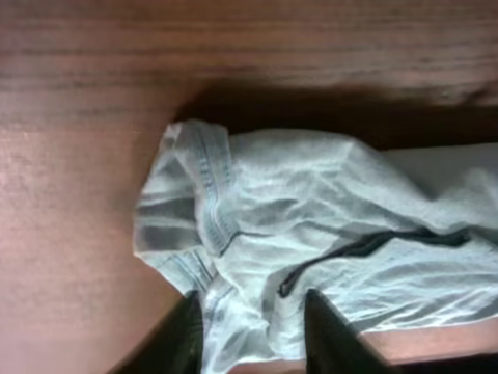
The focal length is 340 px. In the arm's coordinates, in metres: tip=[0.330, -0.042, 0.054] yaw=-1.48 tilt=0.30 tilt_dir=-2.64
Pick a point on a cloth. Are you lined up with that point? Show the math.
Cloth: pixel (270, 204)
Going straight down, the gripper lands at: (239, 197)
Offset right in the picture ≈ 0.012 m
Offset up in the picture ≈ -0.007 m
Picture right, in the arm's axes = (cos(yaw), sin(yaw)) = (cos(-1.48), sin(-1.48)) = (0.091, -0.996)
Picture up, in the arm's axes = (-sin(yaw), cos(yaw)) = (0.996, 0.091)
Move = offset right * picture right + offset up * picture up = 0.012 * (0.091, -0.996) + (-0.007) * (0.996, 0.091) = (-0.006, -0.013) m
Goal = tip + move = (0.330, -0.042) + (-0.006, -0.013) = (0.324, -0.055) m
Length of the move = sqrt((-0.006)^2 + (-0.013)^2) = 0.014 m
Lined up (within 0.02 m)? 0.014 < 0.02, so yes
